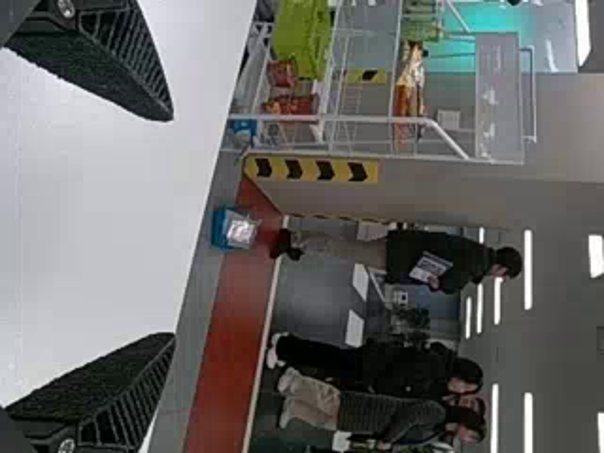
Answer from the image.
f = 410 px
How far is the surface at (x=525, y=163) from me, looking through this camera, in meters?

2.05 m.

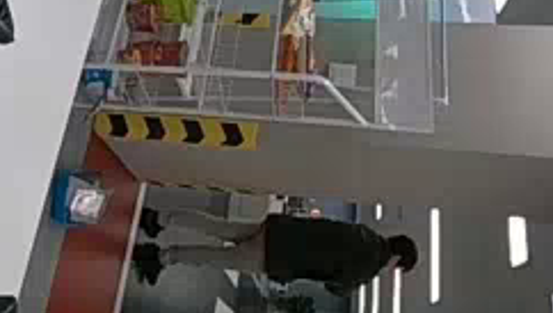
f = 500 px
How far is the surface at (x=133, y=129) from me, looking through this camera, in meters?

2.37 m.

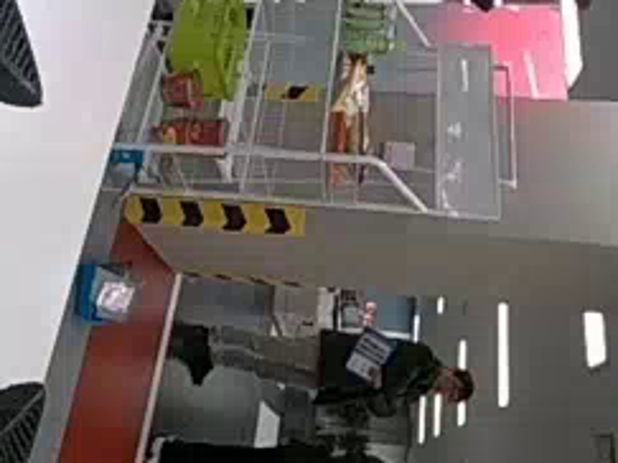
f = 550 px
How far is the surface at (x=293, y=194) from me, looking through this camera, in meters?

2.33 m.

